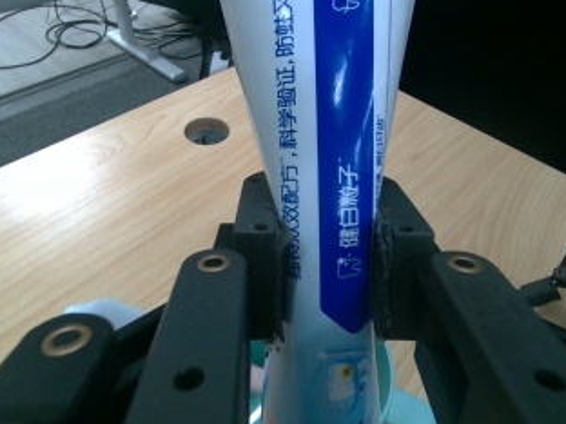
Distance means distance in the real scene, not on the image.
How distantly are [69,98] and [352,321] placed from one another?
1.602 metres

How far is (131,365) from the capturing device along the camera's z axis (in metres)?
0.069

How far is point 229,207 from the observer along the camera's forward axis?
1.197 feet

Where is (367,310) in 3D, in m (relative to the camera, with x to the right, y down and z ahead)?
(0.020, 0.023, 0.091)

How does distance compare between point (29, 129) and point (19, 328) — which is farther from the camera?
point (29, 129)

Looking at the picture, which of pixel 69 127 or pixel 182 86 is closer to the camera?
pixel 69 127

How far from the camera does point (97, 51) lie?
1.646m

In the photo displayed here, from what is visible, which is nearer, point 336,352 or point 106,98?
point 336,352

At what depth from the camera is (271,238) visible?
8.0 centimetres

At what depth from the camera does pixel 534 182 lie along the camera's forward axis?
42.5 centimetres

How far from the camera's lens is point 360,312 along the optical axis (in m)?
0.090

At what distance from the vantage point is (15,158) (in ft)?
3.948

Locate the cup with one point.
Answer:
(102, 312)

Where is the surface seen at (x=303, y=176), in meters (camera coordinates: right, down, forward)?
(0.004, -0.007, 0.084)

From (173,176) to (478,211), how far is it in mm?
303

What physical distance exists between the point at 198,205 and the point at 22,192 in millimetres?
156

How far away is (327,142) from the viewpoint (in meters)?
0.082

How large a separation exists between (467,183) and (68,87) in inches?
59.20
